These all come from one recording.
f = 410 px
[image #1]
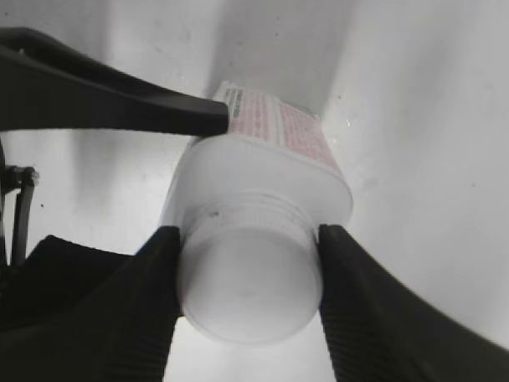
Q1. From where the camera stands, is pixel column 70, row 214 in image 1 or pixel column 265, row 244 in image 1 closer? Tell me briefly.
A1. Pixel column 265, row 244 in image 1.

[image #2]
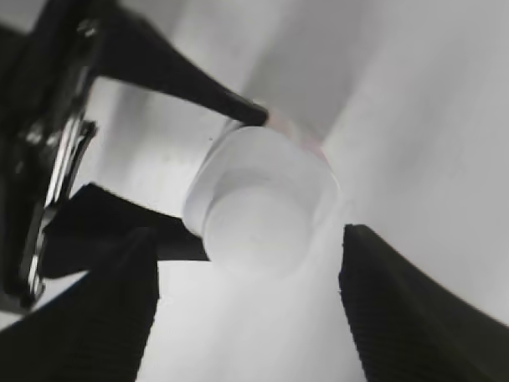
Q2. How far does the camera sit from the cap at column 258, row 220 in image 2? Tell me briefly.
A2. It's 14 cm away.

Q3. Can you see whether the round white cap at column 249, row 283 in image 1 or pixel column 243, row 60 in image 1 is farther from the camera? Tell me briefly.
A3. The farther one is pixel column 243, row 60 in image 1.

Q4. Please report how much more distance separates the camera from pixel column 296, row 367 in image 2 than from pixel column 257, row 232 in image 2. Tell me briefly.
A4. Approximately 18 cm.

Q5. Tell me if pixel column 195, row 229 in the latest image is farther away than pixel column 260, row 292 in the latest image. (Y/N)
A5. N.

